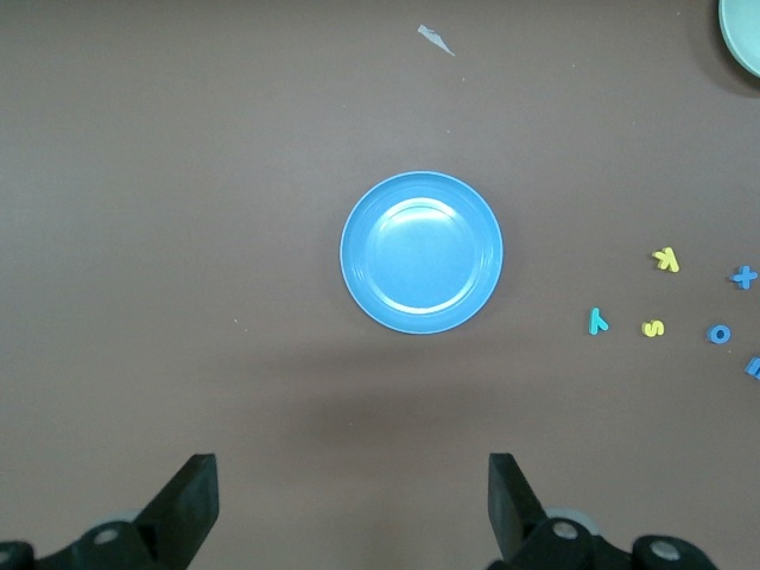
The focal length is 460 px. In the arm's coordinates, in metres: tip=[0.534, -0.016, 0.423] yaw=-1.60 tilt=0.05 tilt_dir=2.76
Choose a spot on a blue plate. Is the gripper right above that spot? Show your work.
Blue plate: pixel (420, 244)
Going straight down, the gripper lands at: (381, 295)
Error right in the image ≈ 0.051 m
Error up in the image ≈ 0.063 m
Image right, in the arm's axes = (cos(yaw), sin(yaw)) = (cos(-1.60), sin(-1.60)) = (-0.029, -1.000)
Image up, in the arm's axes = (-sin(yaw), cos(yaw)) = (1.000, -0.029)
Move = error right × image right + error up × image up = 0.051 × (-0.029, -1.000) + 0.063 × (1.000, -0.029) = (0.062, -0.053) m
New position = tip + move = (0.534, -0.016) + (0.062, -0.053) = (0.596, -0.069) m
Length of the move = √(0.062² + (-0.053)²) = 0.082 m
Lined up (within 0.02 m)? 0.082 ≥ 0.02, so no
